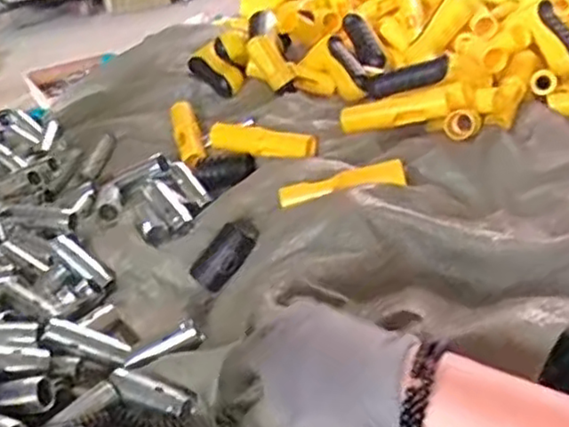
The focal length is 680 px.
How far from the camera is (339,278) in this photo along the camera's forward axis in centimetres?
53.9

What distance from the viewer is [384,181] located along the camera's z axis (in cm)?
63.8

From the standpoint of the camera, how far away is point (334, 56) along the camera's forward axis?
855 mm

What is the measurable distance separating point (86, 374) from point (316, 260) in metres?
0.208

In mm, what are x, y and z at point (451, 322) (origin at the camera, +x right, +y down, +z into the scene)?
(124, 81, 512)

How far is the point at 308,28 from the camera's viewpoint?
95.3cm

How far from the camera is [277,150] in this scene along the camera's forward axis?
730 mm

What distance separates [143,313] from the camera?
61.2cm

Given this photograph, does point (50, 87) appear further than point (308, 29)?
Yes

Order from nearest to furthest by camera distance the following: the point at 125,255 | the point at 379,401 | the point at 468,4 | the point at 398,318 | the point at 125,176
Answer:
the point at 379,401, the point at 398,318, the point at 125,255, the point at 125,176, the point at 468,4

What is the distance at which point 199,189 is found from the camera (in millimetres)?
729

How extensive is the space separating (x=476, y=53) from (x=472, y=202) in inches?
7.85

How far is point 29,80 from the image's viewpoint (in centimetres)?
120.2

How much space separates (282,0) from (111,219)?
1.849 ft

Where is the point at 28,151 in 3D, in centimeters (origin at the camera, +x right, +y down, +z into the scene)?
(-35.5, -8.6, 92.9)

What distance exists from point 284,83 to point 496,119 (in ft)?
0.852

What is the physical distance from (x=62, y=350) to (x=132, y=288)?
10.6 centimetres

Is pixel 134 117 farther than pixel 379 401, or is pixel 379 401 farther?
pixel 134 117

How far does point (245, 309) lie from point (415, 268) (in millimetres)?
151

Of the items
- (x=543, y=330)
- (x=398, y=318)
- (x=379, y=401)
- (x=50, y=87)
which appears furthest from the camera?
(x=50, y=87)

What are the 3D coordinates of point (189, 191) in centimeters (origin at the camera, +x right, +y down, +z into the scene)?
(-10.2, -2.3, 72.7)

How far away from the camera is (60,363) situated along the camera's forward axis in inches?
21.04
